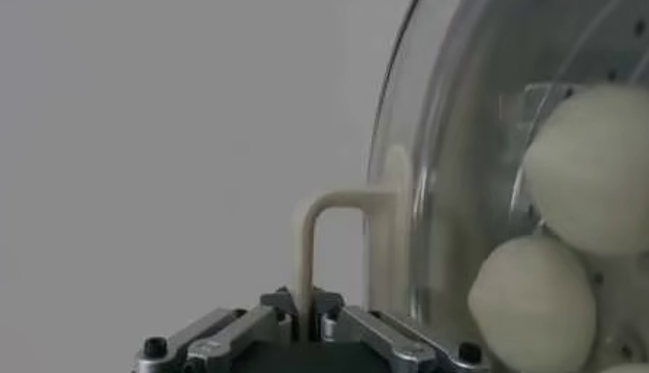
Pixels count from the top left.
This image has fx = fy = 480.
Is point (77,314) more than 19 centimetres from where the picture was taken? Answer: yes
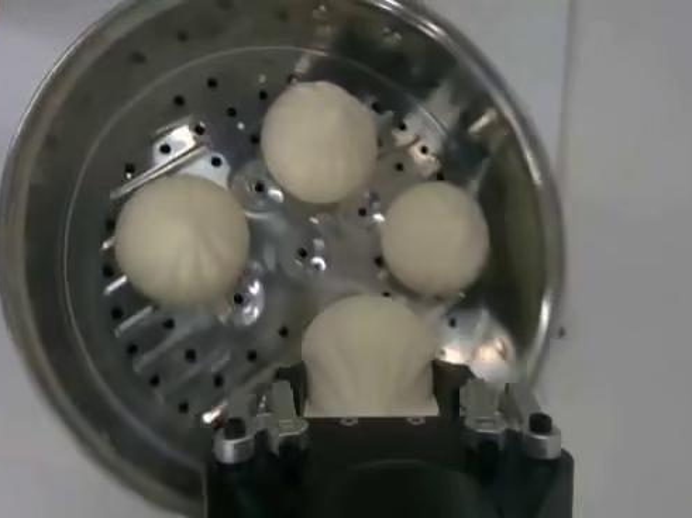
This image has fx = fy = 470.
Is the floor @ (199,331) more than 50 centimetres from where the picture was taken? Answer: no
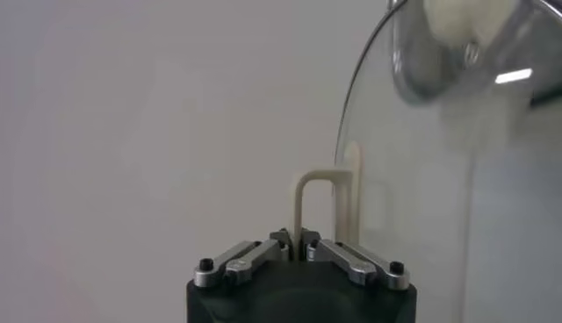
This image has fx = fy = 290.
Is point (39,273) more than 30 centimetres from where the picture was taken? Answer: yes
